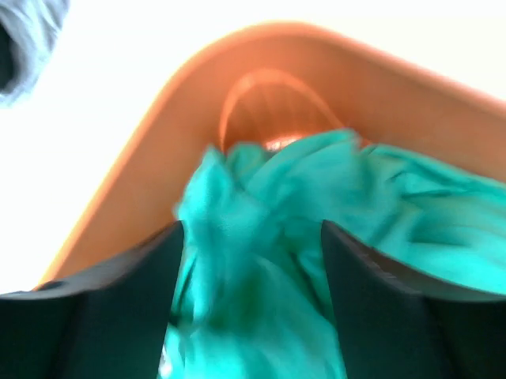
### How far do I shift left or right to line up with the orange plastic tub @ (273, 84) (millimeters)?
right 14

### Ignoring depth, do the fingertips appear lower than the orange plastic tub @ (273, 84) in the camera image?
yes

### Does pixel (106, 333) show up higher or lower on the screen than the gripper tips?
lower

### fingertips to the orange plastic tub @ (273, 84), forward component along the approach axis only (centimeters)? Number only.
11

